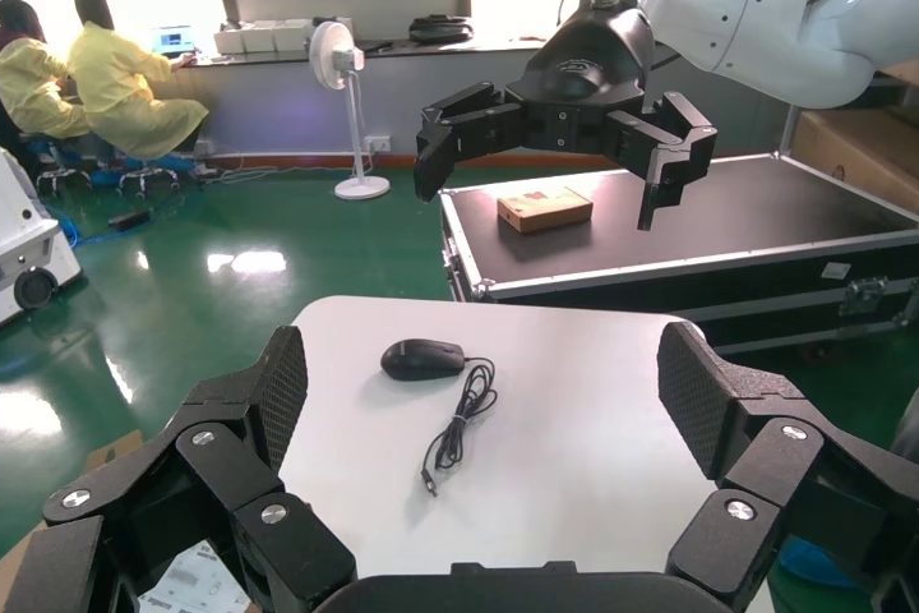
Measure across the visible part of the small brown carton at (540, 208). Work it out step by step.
Actual size ~ 27.1 cm
Opposite edges: (499, 217), (588, 199)
Size in pixels = sqrt((588 - 499)**2 + (217 - 199)**2) = 91 px
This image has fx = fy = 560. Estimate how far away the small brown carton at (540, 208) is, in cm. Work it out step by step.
Distance from the camera = focal length * actual size / size in pixels = 560 * 27.1 / 91 = 166.8 cm
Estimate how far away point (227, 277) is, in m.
2.630
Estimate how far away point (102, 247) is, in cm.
289.8
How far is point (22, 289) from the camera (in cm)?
236.8
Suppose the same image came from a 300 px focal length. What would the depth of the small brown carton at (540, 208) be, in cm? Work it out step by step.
Distance from the camera = focal length * actual size / size in pixels = 300 * 27.1 / 91 = 89.3 cm
